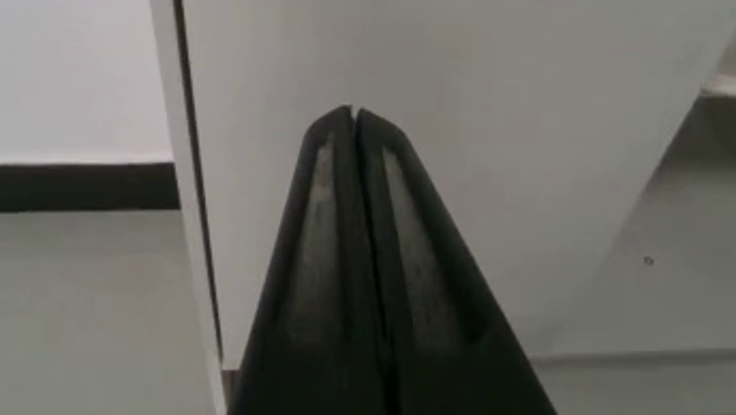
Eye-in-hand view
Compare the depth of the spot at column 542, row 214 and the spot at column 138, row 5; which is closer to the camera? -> spot at column 542, row 214
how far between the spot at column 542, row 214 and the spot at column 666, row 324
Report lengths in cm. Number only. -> 22.5
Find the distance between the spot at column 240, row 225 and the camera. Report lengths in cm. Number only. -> 34.2
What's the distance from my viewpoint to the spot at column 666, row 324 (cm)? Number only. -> 54.0
